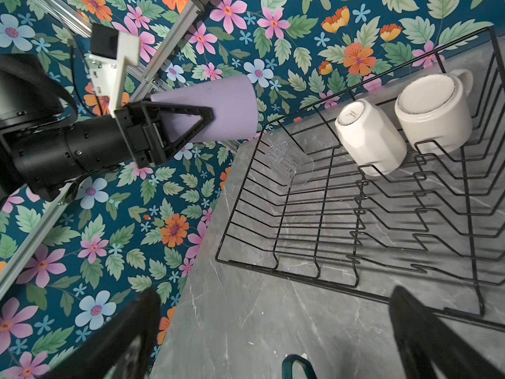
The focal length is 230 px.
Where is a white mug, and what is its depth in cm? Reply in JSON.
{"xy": [431, 103], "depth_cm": 31.0}
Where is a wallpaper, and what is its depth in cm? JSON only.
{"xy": [308, 26], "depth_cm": 50.2}
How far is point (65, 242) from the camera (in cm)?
62.3
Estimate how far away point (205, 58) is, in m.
0.67
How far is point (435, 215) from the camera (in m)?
0.34
